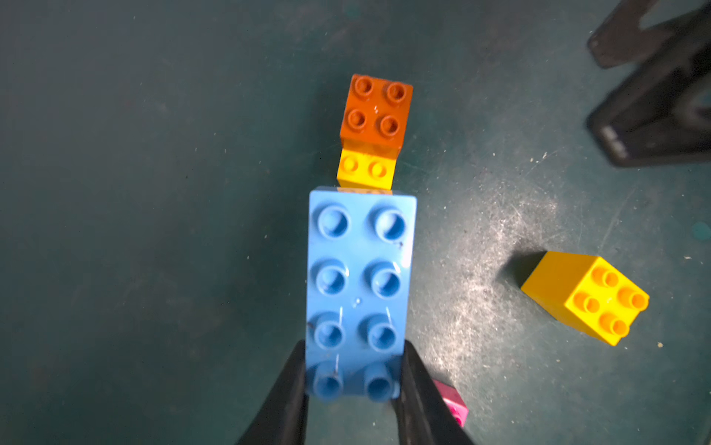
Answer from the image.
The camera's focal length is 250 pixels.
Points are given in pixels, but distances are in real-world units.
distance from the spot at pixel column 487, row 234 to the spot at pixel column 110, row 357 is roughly 10.8 inches
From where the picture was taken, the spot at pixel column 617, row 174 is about 6.6 inches away.
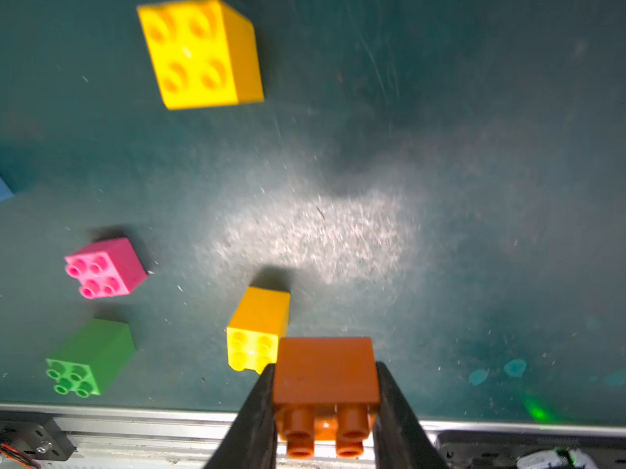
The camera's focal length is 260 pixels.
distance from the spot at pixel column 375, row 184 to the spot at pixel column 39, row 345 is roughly 13.1 inches
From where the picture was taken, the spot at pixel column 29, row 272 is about 8.5 inches away.
